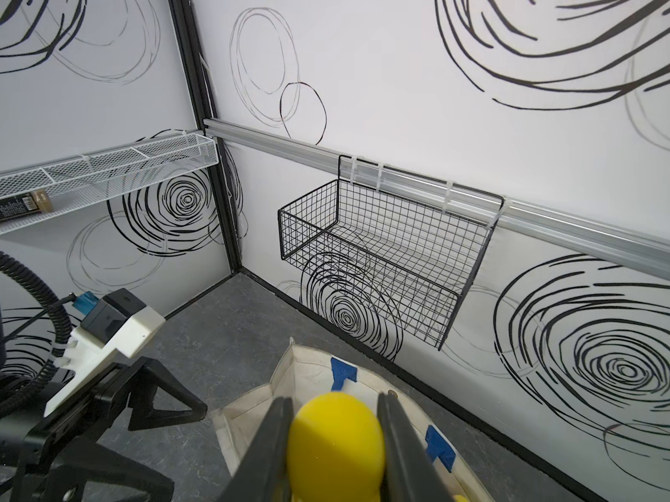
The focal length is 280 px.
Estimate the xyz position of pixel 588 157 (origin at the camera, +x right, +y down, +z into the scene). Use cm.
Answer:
(28.7, -9.9, 31.9)

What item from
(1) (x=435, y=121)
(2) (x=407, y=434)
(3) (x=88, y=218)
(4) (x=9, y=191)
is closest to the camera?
(2) (x=407, y=434)

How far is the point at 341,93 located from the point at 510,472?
68.6 cm

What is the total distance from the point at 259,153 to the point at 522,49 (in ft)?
1.766

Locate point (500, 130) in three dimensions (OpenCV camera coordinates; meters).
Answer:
(0.211, -0.144, 0.359)

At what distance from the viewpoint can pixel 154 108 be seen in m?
0.615

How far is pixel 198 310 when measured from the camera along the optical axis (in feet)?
2.518

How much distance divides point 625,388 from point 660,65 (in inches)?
15.37

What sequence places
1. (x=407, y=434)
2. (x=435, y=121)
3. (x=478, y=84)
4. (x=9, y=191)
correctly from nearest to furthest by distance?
(x=407, y=434), (x=478, y=84), (x=435, y=121), (x=9, y=191)

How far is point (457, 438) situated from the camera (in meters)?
0.542

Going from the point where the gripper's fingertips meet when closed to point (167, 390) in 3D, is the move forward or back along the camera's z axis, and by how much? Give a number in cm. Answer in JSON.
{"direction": "forward", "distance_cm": 19.4}

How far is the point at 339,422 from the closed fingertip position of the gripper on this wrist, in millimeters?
17

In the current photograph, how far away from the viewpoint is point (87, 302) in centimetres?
22.7

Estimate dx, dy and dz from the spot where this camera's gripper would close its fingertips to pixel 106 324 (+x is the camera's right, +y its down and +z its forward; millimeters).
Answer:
(-179, 4, 124)

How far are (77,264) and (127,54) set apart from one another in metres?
0.418

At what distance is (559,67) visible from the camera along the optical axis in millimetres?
303

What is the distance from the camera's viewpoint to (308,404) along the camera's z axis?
0.277ft

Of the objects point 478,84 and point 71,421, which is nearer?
point 71,421

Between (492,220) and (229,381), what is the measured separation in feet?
1.931

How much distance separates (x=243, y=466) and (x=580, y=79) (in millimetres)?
423

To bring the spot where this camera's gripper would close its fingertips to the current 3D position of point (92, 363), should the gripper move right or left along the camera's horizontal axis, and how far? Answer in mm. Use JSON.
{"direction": "left", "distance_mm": 191}

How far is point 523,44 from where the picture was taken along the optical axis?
31.3cm

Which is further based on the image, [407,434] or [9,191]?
[9,191]

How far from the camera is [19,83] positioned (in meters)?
0.453

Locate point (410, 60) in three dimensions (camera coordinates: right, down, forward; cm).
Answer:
(10.4, -24.6, 38.9)

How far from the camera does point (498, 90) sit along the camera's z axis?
344 millimetres

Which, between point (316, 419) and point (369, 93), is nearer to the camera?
point (316, 419)
